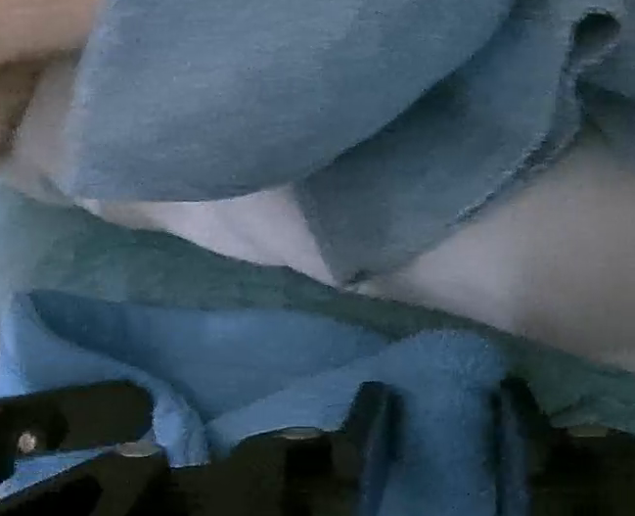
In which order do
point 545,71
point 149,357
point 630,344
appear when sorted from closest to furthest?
point 545,71, point 630,344, point 149,357

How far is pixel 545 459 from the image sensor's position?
0.316 ft

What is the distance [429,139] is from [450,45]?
2.6 centimetres

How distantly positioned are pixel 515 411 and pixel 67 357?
5.04 inches

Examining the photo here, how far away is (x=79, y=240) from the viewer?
10.91 inches

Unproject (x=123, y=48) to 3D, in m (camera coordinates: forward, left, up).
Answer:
(0.116, 0.033, 0.034)

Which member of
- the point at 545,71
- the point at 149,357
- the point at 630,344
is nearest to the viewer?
the point at 545,71

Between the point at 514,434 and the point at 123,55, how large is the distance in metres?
0.088

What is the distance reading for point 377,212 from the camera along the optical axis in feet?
0.465

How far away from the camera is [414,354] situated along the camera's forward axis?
13.8 cm

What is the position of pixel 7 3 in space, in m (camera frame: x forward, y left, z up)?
(0.190, 0.092, 0.071)

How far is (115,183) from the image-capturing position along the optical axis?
0.126 meters

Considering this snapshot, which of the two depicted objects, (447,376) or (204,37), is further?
(447,376)

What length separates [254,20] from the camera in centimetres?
10.7

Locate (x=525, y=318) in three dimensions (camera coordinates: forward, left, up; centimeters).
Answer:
(13.5, -3.9, -1.2)

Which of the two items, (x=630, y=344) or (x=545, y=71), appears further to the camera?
(x=630, y=344)

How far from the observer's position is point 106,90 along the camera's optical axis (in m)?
0.120

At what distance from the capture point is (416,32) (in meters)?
0.102

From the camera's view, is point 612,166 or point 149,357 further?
point 149,357

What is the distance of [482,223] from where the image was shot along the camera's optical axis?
0.134 metres

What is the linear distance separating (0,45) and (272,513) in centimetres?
17.8

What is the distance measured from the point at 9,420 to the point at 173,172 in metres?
0.103

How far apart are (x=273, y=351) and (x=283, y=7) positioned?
10.2 cm
